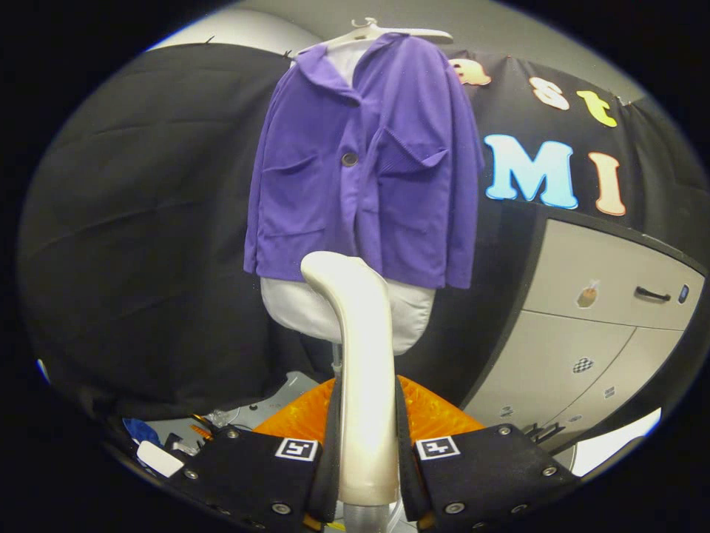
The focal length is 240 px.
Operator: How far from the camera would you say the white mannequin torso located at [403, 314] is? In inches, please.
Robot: 12.9 in
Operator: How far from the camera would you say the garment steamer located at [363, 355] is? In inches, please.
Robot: 4.6 in
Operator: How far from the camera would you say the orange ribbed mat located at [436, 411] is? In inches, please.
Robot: 3.5 in
